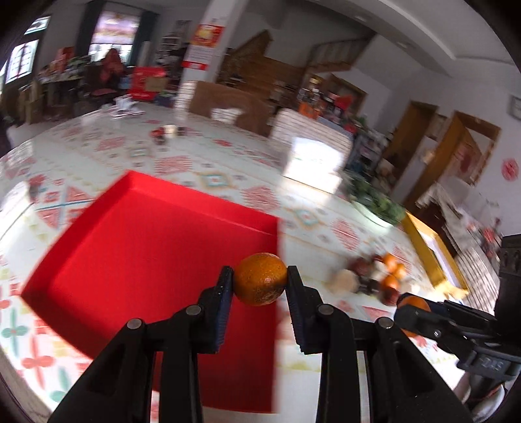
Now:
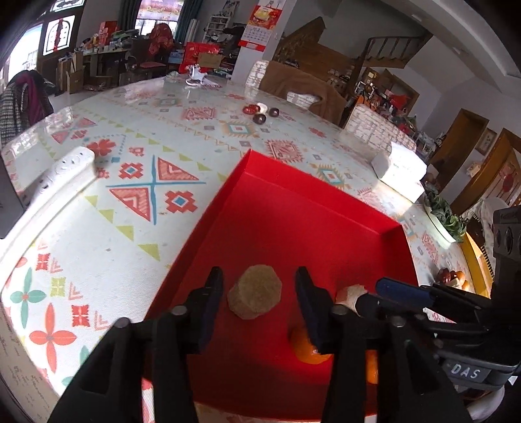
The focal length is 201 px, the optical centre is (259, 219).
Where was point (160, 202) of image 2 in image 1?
[63, 217]
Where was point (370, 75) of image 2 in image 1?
[313, 81]
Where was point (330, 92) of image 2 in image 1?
[254, 102]
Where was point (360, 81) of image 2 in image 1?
[302, 88]
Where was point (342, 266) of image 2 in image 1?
[189, 256]
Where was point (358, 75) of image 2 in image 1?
[302, 82]
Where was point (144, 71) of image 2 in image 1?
[96, 99]
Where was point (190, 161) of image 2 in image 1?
[90, 186]
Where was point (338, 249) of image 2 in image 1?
[190, 242]
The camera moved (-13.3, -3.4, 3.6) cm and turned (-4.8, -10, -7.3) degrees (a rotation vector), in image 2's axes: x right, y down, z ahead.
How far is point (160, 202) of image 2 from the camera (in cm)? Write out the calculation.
Same point in image 1: (63, 217)
Lens distortion: too large to triangulate
Depth ≈ 17.9 cm
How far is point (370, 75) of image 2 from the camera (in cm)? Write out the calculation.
Same point in image 1: (313, 81)
Lens distortion: too large to triangulate
Depth ≈ 197.3 cm
